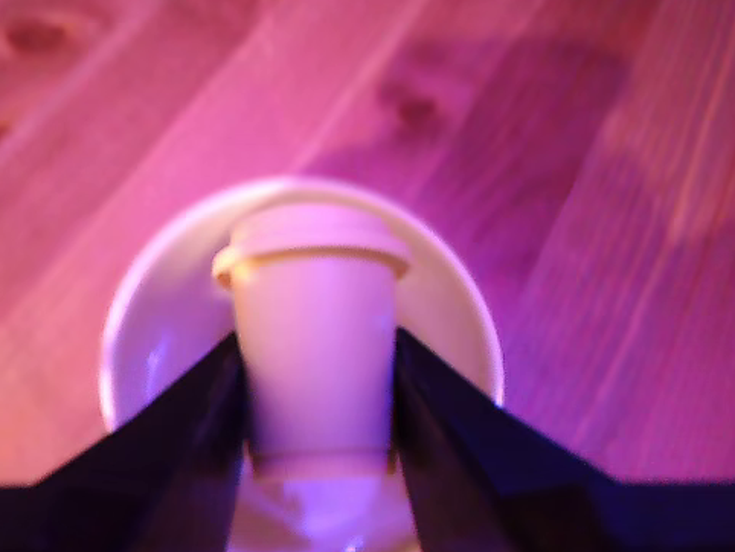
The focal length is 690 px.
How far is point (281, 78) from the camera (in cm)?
27.4
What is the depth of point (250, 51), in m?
0.280
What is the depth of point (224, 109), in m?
0.266
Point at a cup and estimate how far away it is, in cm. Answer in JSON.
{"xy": [308, 270], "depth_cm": 11.6}
